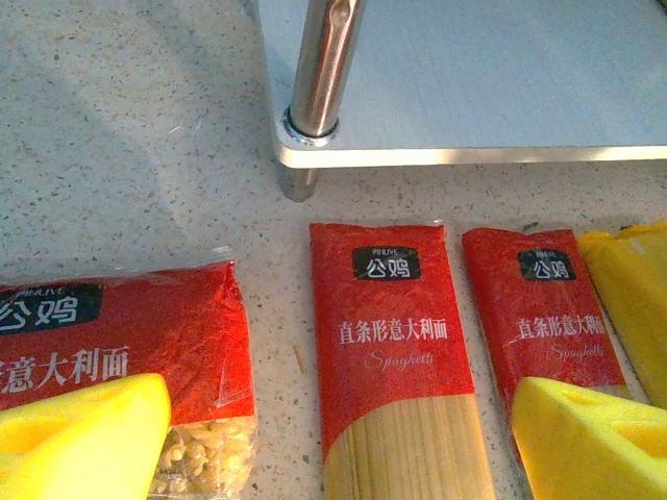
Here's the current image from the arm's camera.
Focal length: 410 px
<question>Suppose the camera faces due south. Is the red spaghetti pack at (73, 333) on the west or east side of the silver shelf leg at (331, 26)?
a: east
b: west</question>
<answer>a</answer>
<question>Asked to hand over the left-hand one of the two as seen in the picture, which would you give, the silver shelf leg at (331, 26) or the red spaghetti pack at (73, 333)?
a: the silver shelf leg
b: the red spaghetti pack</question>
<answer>b</answer>
